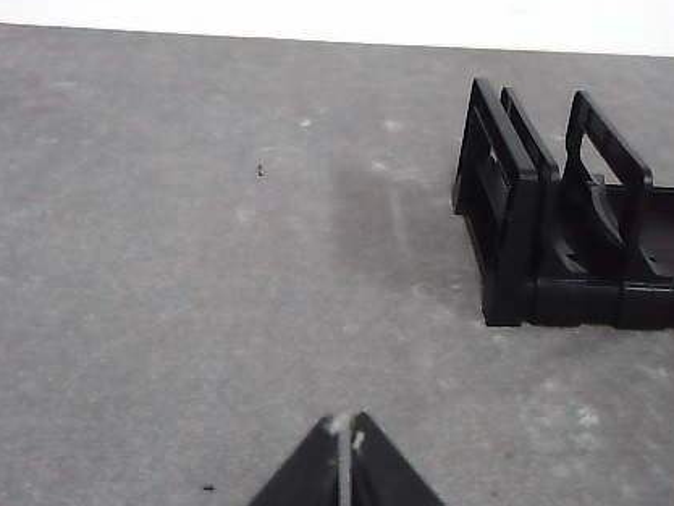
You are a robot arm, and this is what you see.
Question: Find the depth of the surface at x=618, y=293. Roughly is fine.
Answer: That's 34 centimetres.

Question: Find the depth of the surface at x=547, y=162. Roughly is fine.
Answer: That's 31 centimetres.

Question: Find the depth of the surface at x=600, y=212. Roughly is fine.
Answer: That's 38 centimetres.

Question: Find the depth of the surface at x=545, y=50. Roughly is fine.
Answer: That's 72 centimetres.

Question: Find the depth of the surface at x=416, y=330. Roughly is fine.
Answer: That's 34 centimetres.

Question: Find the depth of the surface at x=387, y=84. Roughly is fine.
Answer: That's 61 centimetres.

